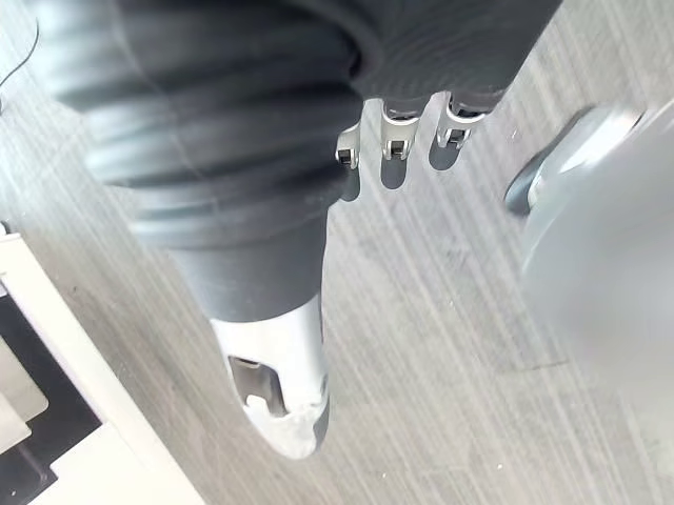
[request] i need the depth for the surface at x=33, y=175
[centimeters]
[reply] 96.2 centimeters
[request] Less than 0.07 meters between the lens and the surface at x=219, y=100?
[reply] Yes
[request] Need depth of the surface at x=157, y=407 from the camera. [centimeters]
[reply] 109.9 centimeters
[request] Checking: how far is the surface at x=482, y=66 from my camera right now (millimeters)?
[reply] 80 millimeters
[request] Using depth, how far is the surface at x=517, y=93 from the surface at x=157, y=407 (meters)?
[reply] 1.321 meters
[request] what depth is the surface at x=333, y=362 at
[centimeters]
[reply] 77.5 centimeters
